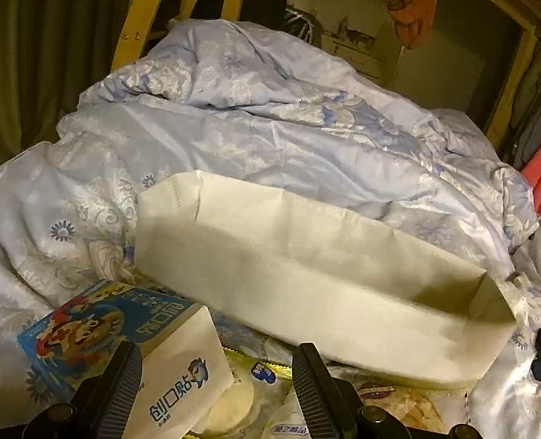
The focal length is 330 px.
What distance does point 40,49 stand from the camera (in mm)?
1121

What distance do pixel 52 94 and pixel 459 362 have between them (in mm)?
1867

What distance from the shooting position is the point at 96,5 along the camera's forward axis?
1445mm

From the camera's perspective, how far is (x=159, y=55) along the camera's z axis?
61.1cm

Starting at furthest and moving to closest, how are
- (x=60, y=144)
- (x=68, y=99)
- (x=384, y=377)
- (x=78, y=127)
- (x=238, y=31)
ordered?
1. (x=68, y=99)
2. (x=238, y=31)
3. (x=78, y=127)
4. (x=60, y=144)
5. (x=384, y=377)

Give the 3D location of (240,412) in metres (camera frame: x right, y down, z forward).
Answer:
(-0.017, 0.130, 0.195)

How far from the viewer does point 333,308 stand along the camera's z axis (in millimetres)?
205

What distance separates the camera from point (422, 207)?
499mm

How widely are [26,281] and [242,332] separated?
18.2 cm

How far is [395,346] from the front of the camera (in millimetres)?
203

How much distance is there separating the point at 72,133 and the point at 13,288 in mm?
335

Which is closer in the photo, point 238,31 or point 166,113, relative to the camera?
point 166,113

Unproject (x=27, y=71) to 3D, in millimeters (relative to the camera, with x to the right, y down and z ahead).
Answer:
(-1025, -715, 1063)

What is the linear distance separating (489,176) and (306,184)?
55.3cm

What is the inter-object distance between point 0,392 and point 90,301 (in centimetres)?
9.0

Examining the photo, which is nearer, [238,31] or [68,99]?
[238,31]

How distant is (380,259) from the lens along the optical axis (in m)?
0.335

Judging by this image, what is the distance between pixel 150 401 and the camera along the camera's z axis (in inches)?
5.08

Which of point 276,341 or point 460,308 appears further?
point 460,308

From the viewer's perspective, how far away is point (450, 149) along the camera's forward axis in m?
0.788

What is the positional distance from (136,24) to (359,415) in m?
0.876

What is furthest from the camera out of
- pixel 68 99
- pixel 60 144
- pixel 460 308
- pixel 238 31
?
pixel 68 99

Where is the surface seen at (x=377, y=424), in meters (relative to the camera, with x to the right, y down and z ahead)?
(0.030, 0.051, 0.070)
